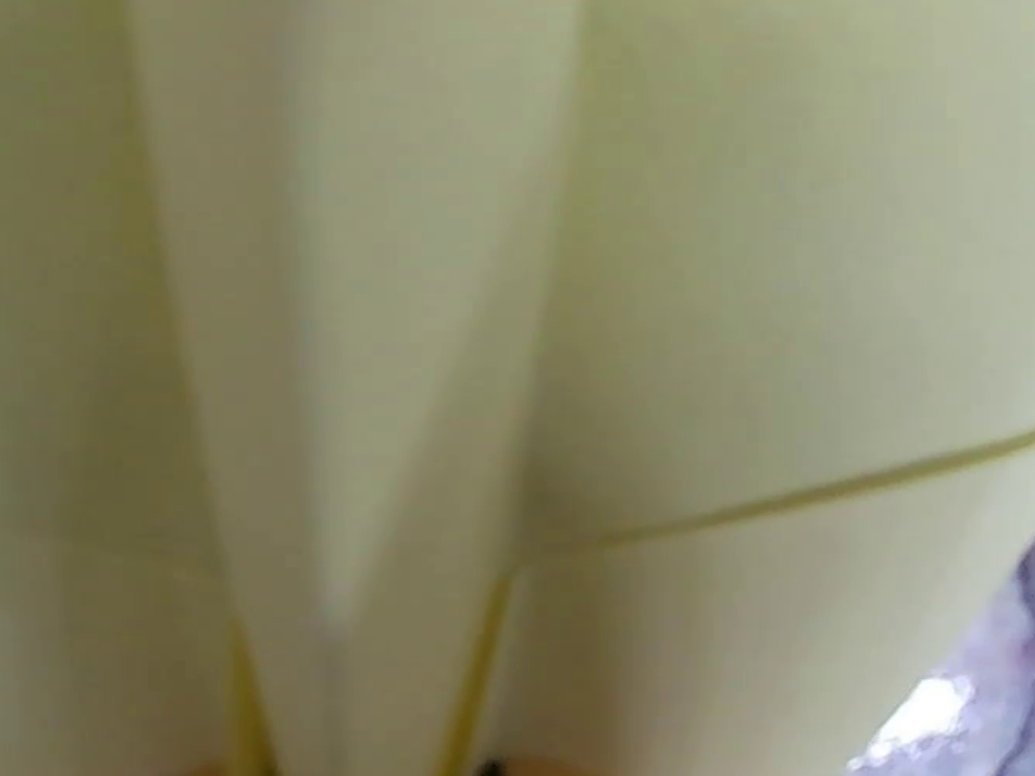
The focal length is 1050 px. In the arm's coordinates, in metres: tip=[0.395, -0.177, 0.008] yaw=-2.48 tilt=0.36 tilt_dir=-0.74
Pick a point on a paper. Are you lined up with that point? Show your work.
Paper: pixel (385, 94)
Going straight down, the gripper lands at: (324, 767)
Error right in the image ≈ 0.005 m
Error up in the image ≈ 0.062 m
Image right, in the arm's axes = (cos(yaw), sin(yaw)) = (cos(-2.48), sin(-2.48)) = (-0.789, -0.614)
Image up, in the arm's axes = (-sin(yaw), cos(yaw)) = (0.614, -0.789)
Move = error right × image right + error up × image up = 0.005 × (-0.789, -0.614) + 0.062 × (0.614, -0.789) = (0.034, -0.052) m
New position = tip + move = (0.395, -0.177) + (0.034, -0.052) = (0.429, -0.229) m
Length of the move = √(0.034² + (-0.052)²) = 0.062 m
Lined up (within 0.02 m)? 0.062 ≥ 0.02, so no
